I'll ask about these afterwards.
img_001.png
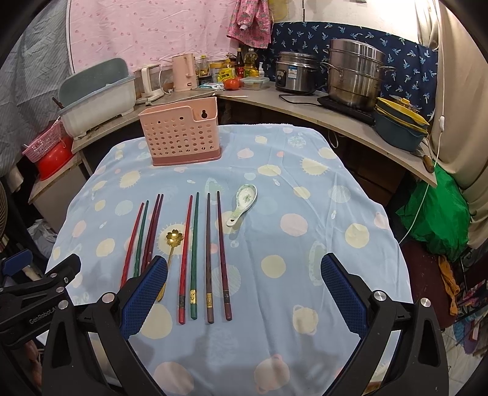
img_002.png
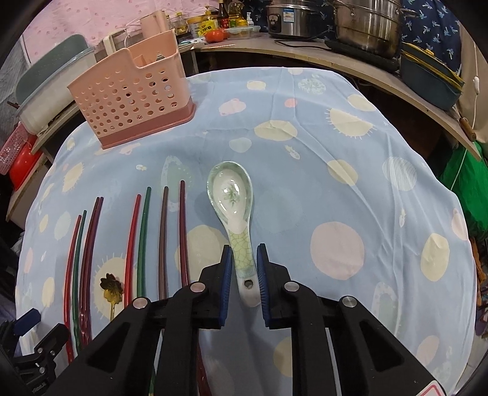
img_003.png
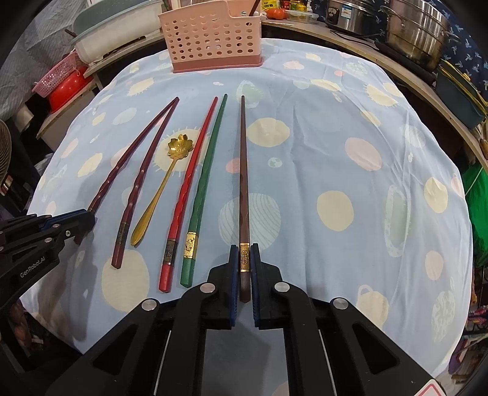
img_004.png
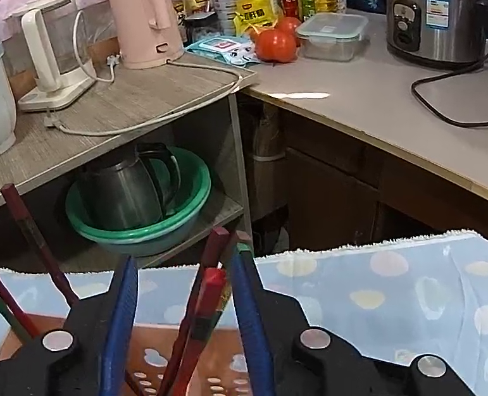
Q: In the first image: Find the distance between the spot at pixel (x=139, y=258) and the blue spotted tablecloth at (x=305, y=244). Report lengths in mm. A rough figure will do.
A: I'd say 264 mm.
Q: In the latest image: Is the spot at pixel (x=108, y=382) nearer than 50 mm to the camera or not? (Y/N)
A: N.
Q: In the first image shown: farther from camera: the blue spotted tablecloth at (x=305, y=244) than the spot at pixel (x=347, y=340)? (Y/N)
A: Y.
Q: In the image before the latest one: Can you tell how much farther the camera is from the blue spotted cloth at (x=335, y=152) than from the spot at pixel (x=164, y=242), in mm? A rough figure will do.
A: It's 35 mm farther away.
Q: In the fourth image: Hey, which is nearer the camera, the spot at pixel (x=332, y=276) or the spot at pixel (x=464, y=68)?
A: Should be the spot at pixel (x=332, y=276).
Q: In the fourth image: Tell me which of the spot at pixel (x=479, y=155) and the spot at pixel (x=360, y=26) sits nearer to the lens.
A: the spot at pixel (x=479, y=155)
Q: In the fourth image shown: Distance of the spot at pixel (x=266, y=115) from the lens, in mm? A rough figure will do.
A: The camera is 910 mm from the spot at pixel (x=266, y=115).
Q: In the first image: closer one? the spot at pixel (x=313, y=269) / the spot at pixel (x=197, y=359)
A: Should be the spot at pixel (x=197, y=359).
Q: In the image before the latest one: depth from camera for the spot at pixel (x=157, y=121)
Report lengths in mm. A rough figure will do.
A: Depth: 218 mm.
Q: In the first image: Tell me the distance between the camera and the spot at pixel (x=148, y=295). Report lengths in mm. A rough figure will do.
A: Roughly 81 mm from the viewpoint.
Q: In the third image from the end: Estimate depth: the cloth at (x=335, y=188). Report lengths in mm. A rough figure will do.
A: Its depth is about 160 mm.
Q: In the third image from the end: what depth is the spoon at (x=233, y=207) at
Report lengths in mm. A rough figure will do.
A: I'd say 155 mm.
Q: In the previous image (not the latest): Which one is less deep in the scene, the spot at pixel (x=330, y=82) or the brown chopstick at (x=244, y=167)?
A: It looks like the brown chopstick at (x=244, y=167) is nearer.
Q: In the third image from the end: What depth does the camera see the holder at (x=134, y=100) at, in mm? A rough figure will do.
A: 205 mm from the camera.
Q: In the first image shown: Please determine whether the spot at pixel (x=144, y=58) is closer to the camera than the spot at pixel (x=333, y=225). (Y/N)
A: N.
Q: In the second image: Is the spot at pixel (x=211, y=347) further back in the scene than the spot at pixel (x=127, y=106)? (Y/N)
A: N.
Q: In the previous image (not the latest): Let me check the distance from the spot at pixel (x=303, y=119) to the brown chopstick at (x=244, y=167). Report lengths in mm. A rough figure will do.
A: ~101 mm
